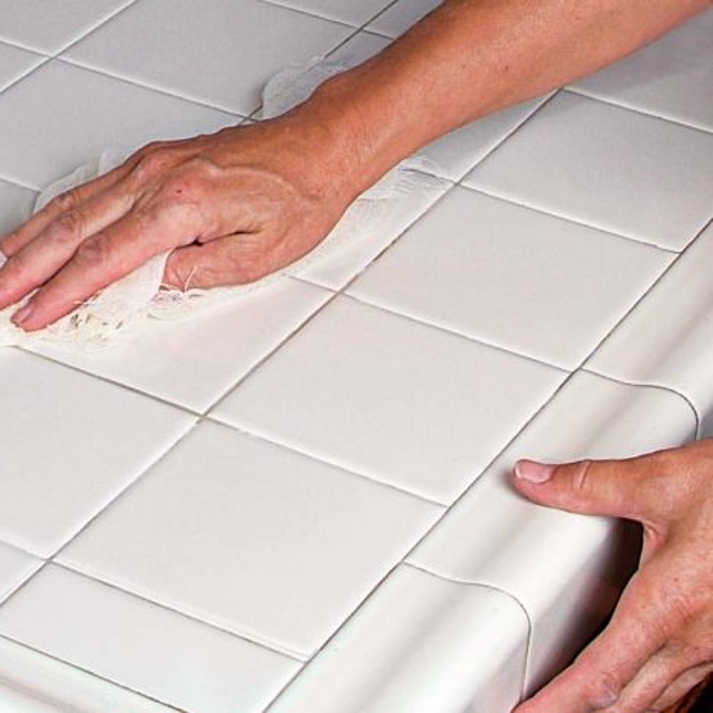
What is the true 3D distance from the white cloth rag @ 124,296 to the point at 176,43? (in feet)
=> Measured in 3D, the distance from the white cloth rag @ 124,296 to the point at 176,43 is 0.8 feet.
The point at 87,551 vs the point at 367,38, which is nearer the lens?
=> From the camera's viewpoint, the closer of the point at 87,551 and the point at 367,38 is the point at 87,551.
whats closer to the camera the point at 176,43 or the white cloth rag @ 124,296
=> Of the point at 176,43 and the white cloth rag @ 124,296, nearest the camera position is the white cloth rag @ 124,296.
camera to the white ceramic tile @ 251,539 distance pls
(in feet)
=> Looking through the camera, the white ceramic tile @ 251,539 is about 3.8 feet away.
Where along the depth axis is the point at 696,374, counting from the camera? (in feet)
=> In camera coordinates, the point at 696,374 has a depth of 4.1 feet.
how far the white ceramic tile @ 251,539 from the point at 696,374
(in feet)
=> The actual distance between the white ceramic tile @ 251,539 and the point at 696,374 is close to 0.7 feet.
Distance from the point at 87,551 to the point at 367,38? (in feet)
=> A straight line from the point at 367,38 to the point at 87,551 would be 1.4 feet long.
